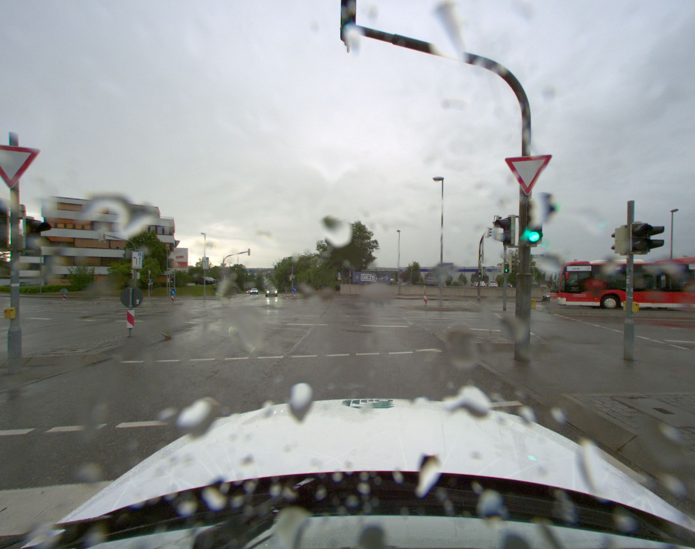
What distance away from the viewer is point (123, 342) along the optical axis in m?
8.77

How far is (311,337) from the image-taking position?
907cm

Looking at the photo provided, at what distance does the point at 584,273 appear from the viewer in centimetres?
1869

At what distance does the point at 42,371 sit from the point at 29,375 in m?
0.19

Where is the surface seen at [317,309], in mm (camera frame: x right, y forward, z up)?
(-1837, 19515, -2147)

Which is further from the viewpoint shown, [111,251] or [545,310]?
[111,251]

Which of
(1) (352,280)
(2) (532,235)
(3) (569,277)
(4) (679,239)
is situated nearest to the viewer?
(2) (532,235)

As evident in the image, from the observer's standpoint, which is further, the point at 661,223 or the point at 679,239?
the point at 679,239

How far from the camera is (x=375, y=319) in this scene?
44.0 feet

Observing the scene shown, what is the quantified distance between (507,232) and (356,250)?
4283 cm

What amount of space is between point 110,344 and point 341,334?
6.13 meters

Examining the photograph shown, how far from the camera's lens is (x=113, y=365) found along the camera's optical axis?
862 centimetres

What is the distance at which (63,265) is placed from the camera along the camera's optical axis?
187 feet

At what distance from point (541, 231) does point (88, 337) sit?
518 inches

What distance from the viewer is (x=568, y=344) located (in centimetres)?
766

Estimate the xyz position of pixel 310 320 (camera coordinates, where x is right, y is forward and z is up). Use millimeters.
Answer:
(-1537, 13467, -1945)

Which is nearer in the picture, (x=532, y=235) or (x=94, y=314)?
(x=532, y=235)

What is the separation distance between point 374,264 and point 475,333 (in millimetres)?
41748

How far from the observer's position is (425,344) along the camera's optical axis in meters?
7.57

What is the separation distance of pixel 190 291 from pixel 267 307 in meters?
42.4

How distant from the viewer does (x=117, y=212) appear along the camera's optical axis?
60.5 meters

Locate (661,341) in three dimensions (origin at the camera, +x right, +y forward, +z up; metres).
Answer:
(2.75, 2.60, -0.58)

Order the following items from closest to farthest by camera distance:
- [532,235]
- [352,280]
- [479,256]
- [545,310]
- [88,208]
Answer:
[532,235] < [545,310] < [479,256] < [352,280] < [88,208]
